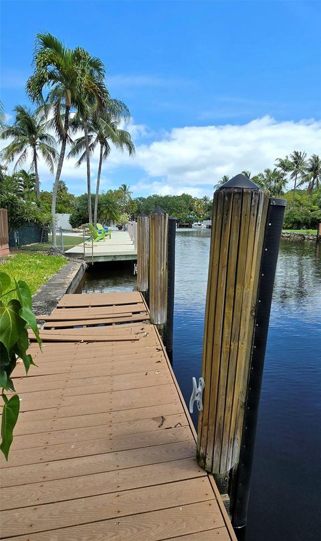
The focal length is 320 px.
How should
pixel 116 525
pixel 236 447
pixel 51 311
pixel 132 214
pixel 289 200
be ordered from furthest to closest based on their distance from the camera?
1. pixel 132 214
2. pixel 289 200
3. pixel 51 311
4. pixel 236 447
5. pixel 116 525

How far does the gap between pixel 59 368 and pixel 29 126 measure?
22.8 m

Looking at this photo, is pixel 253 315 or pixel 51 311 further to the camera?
pixel 51 311

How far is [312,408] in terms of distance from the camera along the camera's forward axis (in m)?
4.34

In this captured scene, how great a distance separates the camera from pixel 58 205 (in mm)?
44438

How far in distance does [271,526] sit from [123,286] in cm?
920

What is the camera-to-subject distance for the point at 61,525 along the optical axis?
173cm

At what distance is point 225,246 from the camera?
1.81 m

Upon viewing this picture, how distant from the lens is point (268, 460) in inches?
133

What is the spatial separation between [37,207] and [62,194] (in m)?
34.9

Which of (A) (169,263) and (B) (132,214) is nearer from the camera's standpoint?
(A) (169,263)

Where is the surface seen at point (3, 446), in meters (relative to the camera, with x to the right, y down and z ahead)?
(-0.50, 0.56, 1.02)

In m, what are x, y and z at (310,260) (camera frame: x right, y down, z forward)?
(8.73, -0.58, 18.58)

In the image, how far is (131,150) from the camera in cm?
2772

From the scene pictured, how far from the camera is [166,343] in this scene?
522cm

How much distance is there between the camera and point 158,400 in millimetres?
2922

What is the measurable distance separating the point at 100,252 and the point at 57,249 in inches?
76.3

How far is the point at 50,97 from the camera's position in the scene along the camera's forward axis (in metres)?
13.1

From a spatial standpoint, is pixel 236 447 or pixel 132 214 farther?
pixel 132 214

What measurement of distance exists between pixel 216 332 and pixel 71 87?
1320 centimetres

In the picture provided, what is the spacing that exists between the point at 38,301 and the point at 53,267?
433 cm

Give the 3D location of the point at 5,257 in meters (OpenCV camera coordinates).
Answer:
(-5.85, -0.51, 12.08)

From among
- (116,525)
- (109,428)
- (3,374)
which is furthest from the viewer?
(109,428)
